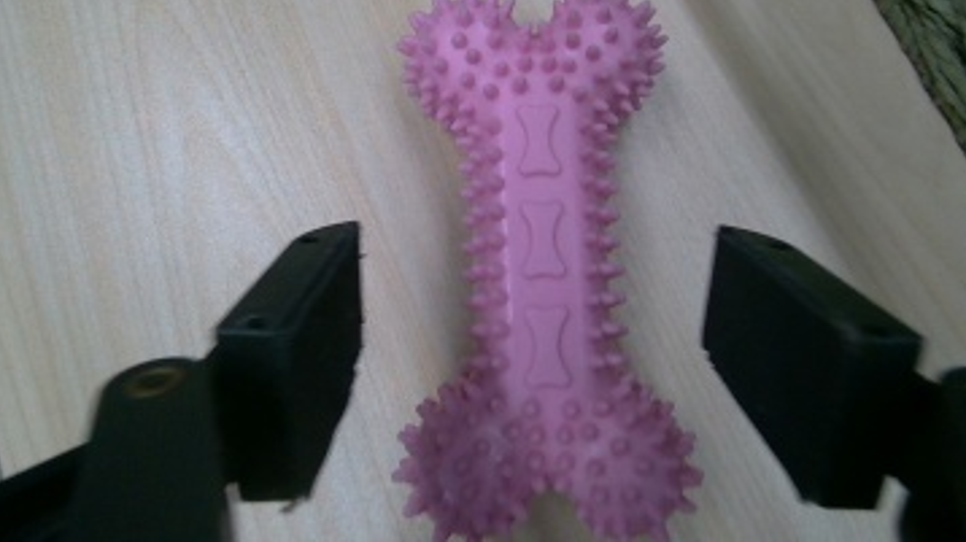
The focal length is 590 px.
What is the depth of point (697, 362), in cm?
13.8
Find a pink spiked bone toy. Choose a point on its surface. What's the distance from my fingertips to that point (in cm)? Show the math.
Where the fingertips would meet: pixel (523, 252), depth ≈ 11.2 cm
Pink spiked bone toy: pixel (546, 419), depth ≈ 11.0 cm
Forward = object depth - fingertip depth = 11.0 - 11.2 = -0.2 cm
Right of the fingertips ≈ 0.4 cm
Down from the fingertips ≈ 3.1 cm
Straight-line distance = √(forward² + right² + down²) = √((-0.2)² + 0.4² + 3.1²) = 3.1 cm
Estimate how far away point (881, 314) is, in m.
0.07
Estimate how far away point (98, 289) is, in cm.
14.7
